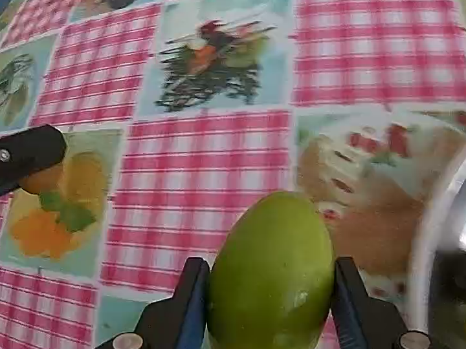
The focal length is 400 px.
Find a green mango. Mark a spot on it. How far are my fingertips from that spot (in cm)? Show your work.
Where the fingertips would meet: at (268, 275), depth: about 12.9 cm
Green mango: at (270, 283), depth: about 10.2 cm
Ahead = object depth - fingertip depth = 10.2 - 12.9 = -2.7 cm
Right of the fingertips: about 0.0 cm
Down from the fingertips: about -0.6 cm
Total distance = sqrt(ahead^2 + right^2 + down^2) = sqrt((-2.7)^2 + 0.0^2 + (-0.6)^2) = 2.8 cm
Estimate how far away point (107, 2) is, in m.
0.357
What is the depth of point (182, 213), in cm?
24.7
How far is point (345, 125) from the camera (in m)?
0.241
